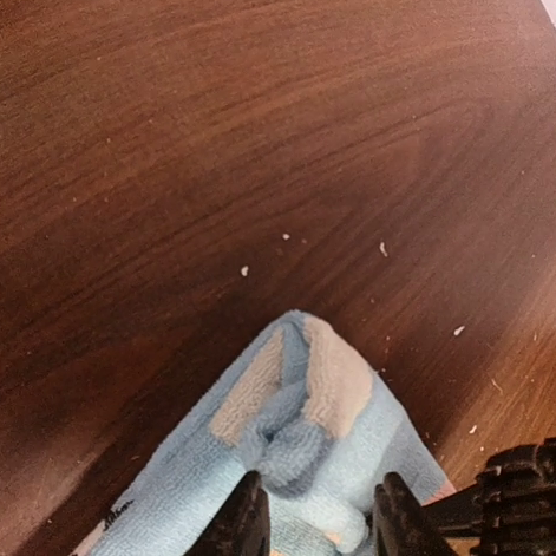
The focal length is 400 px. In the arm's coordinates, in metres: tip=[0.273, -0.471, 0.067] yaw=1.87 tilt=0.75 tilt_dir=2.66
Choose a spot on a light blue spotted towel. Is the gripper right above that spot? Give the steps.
Light blue spotted towel: pixel (301, 413)
Spot straight below the gripper: (281, 463)
Offset right in the picture ≈ 0.009 m
Offset up in the picture ≈ 0.014 m
Picture right, in the arm's axes = (cos(yaw), sin(yaw)) = (cos(1.87), sin(1.87)) = (-0.295, 0.956)
Picture up, in the arm's axes = (-sin(yaw), cos(yaw)) = (-0.956, -0.295)
Move = offset right × picture right + offset up × picture up = 0.009 × (-0.295, 0.956) + 0.014 × (-0.956, -0.295) = (-0.016, 0.004) m
New position = tip + move = (0.273, -0.471) + (-0.016, 0.004) = (0.257, -0.467) m
Distance to move = √((-0.016)² + 0.004²) = 0.016 m
Lined up (within 0.02 m)? 0.016 < 0.02, so yes
